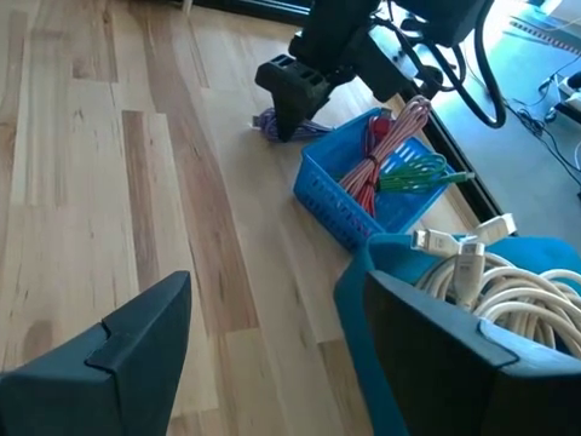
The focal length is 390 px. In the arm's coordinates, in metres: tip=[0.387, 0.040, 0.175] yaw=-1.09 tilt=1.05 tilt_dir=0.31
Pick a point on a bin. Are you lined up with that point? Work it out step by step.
Bin: at (367, 298)
Spot straight below the gripper: (184, 417)
Offset right in the image ≈ 0.020 m
Offset up in the image ≈ -0.006 m (measured in the arm's xy plane; from this camera angle, the point appears above the landing spot)
Image right, in the arm's axes = (cos(yaw), sin(yaw)) = (cos(-1.09), sin(-1.09)) = (0.462, -0.887)
Image up, in the arm's axes = (-sin(yaw), cos(yaw)) = (0.887, 0.462)
Move = offset right × image right + offset up × image up = 0.020 × (0.462, -0.887) + (-0.006) × (0.887, 0.462) = (0.004, -0.021) m
Target = tip + move = (0.387, 0.040) + (0.004, -0.021) = (0.391, 0.019) m
Distance to move = √(0.004² + (-0.021)²) = 0.021 m
Lined up (within 0.02 m)? 0.021 ≥ 0.02, so no
